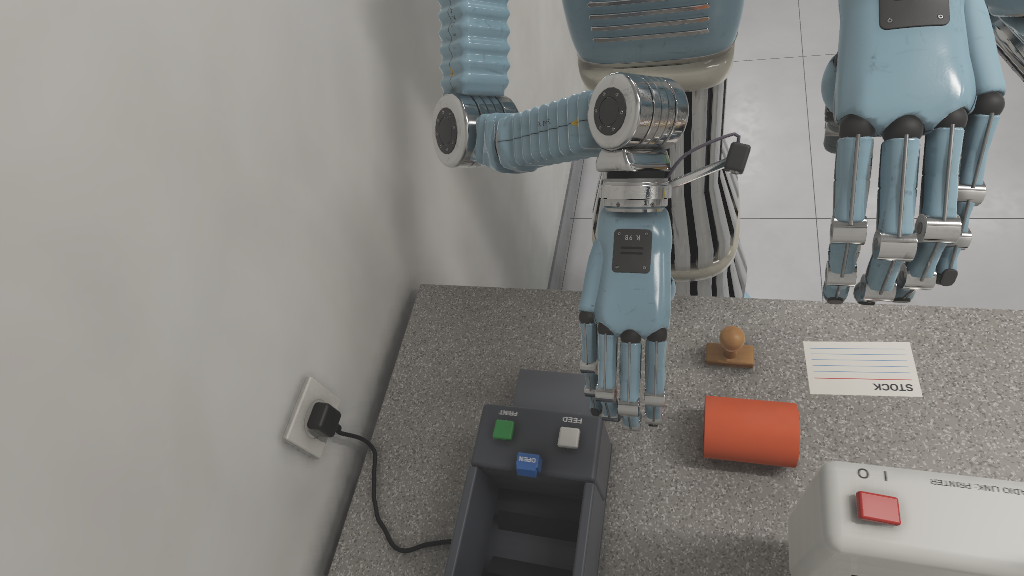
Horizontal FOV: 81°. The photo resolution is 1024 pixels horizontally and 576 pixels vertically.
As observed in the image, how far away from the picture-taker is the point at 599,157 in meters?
0.555

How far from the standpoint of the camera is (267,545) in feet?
2.354

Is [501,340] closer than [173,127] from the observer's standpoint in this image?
No

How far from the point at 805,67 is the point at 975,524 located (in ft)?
7.517

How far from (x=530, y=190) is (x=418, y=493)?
42.04 inches

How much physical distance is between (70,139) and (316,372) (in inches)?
15.87

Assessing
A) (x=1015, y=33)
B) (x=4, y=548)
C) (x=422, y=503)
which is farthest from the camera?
(x=422, y=503)

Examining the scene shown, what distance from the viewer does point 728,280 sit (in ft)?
4.155

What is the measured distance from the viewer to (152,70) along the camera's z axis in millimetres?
544

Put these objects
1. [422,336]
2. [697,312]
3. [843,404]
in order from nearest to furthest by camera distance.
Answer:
[843,404] < [697,312] < [422,336]

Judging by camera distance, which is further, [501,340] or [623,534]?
[501,340]

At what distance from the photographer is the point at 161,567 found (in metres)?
0.575

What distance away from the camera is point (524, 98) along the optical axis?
5.347 ft

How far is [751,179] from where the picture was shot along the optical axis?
2098 mm

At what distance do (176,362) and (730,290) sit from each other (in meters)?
1.067

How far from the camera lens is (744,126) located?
2.233m

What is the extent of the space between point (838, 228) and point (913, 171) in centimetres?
4.7

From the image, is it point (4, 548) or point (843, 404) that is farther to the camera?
point (843, 404)

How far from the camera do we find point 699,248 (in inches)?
43.45

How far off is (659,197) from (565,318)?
1.357ft

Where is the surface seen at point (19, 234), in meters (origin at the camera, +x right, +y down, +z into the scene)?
(-0.363, -0.039, 0.444)

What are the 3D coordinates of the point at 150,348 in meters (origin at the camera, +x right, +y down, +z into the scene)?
(-0.332, 0.056, 0.554)

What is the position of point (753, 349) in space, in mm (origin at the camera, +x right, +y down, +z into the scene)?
(326, 83, 812)
